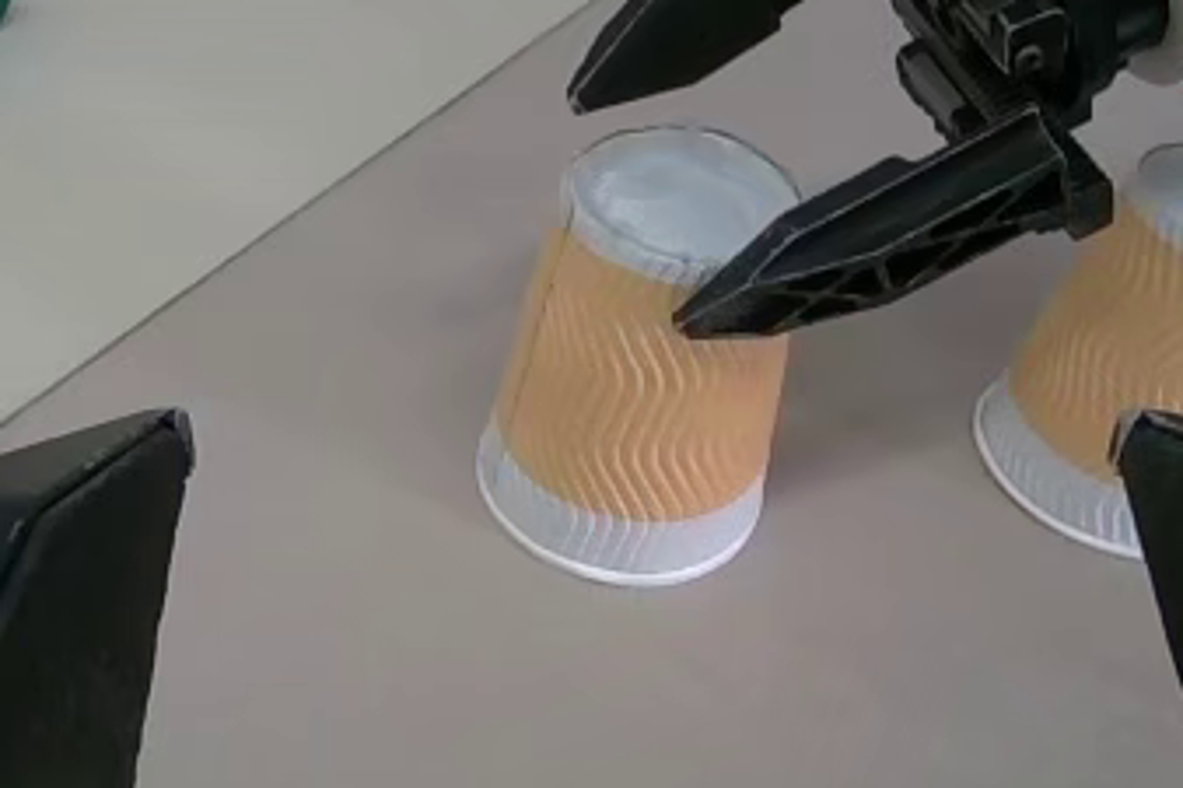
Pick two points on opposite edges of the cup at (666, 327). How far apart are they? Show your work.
True size ≈ 10.4 cm
Endpoints: (590, 575), (725, 136)
Apparent size = √((725 − 590)² + (575 − 136)²) = 459 px
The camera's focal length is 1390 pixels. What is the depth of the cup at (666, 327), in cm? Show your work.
Depth = focal length × true size ÷ apparent size = 1390 × 10.4 ÷ 459 = 31.5 cm
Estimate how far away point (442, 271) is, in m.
0.399
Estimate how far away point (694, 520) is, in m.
0.316
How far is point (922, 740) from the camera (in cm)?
29.1
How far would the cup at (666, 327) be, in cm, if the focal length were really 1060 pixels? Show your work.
Depth = focal length × true size ÷ apparent size = 1060 × 10.4 ÷ 459 = 24.0 cm
